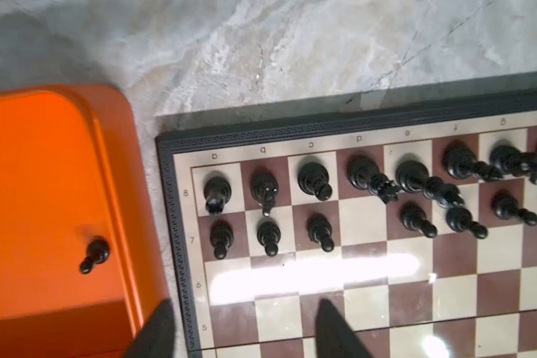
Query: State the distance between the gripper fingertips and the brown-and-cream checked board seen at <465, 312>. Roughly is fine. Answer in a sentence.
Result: The distance separating the brown-and-cream checked board from the fingertips is 0.21 m.
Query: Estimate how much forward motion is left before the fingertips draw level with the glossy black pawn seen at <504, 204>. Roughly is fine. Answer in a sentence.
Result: Depth-wise, along the approach, the glossy black pawn seen at <504, 204> lies in front of the fingers by 0.10 m.
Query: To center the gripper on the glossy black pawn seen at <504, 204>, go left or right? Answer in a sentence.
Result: The lateral correction needed for the glossy black pawn seen at <504, 204> is to the right.
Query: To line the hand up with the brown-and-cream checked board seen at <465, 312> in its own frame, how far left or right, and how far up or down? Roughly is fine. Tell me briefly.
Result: Shift 0.16 m to the right and 0.11 m down.
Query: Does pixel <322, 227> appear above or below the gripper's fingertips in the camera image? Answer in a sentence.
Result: In the camera image, pixel <322, 227> is above the gripper's fingertips.
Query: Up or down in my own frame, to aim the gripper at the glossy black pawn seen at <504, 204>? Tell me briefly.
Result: Move down.
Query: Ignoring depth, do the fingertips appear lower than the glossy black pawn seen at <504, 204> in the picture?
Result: Yes.
